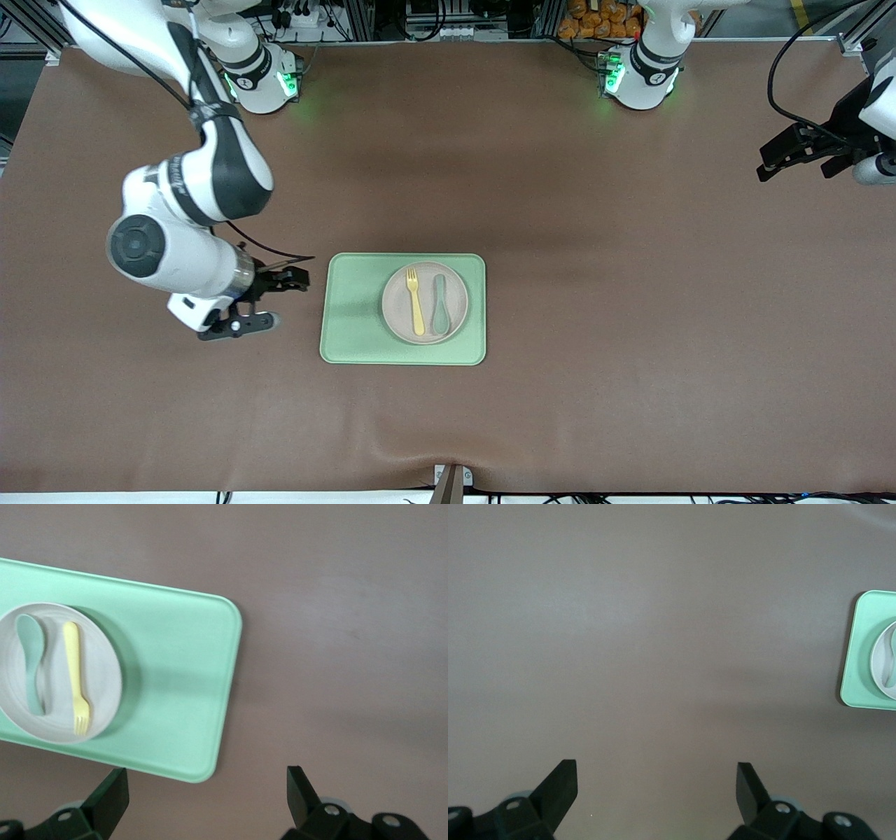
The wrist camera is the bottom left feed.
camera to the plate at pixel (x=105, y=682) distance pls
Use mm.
380 mm.
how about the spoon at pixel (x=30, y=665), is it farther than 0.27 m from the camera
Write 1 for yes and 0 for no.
1
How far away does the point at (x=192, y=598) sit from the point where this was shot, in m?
0.346 m.
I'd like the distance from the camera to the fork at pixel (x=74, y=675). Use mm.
376 mm.
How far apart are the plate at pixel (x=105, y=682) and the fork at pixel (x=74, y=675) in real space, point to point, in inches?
1.7 in.
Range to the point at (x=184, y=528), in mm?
333 mm.
